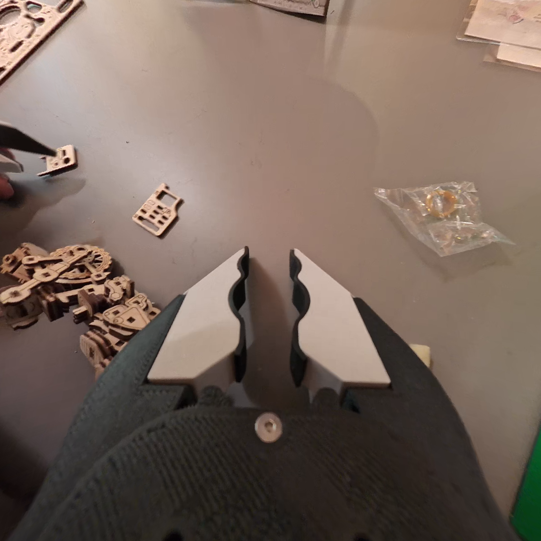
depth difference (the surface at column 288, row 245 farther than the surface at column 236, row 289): 5.8 cm
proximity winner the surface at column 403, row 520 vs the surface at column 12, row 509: The surface at column 403, row 520
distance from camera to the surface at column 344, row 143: 17.7 cm
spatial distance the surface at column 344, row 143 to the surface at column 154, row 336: 18.6 cm
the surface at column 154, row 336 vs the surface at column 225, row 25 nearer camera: The surface at column 154, row 336
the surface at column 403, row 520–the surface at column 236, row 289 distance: 8.0 cm
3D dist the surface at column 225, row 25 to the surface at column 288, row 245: 24.3 cm
